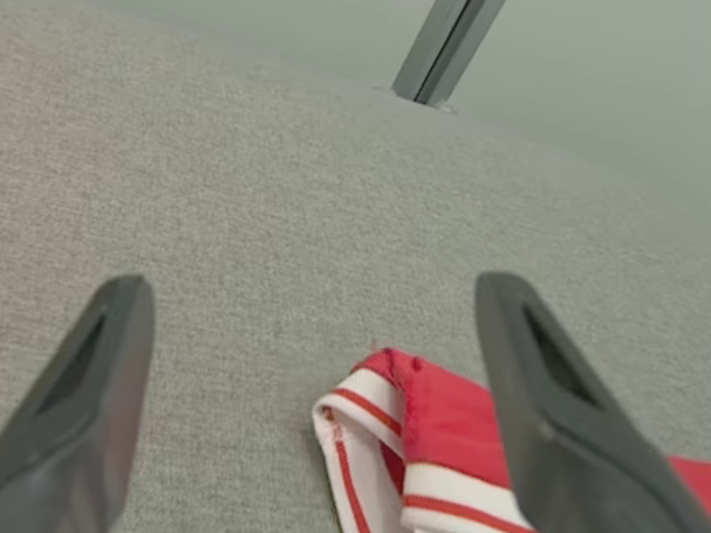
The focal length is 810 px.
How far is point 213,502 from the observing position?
0.22 metres

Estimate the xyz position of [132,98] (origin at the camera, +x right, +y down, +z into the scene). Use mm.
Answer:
(-99, -75, 357)

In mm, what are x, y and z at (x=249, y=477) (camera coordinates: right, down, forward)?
(-30, 60, 231)

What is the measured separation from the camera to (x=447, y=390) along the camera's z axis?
0.25 meters

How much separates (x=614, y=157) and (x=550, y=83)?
125mm

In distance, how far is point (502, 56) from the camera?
80.9cm

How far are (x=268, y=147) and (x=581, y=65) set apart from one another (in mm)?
547

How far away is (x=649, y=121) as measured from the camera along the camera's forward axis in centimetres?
87.2

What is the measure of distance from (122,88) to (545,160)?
0.25m

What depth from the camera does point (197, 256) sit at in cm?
28.8

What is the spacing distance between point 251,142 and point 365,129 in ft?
0.26

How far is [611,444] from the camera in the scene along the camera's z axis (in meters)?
0.08

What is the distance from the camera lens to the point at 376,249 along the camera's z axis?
33.5 centimetres

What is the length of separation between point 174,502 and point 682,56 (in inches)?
30.26

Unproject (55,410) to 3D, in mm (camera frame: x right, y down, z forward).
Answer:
(-30, 15, 82)

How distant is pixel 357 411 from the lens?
239 mm

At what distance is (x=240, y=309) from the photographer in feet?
0.91
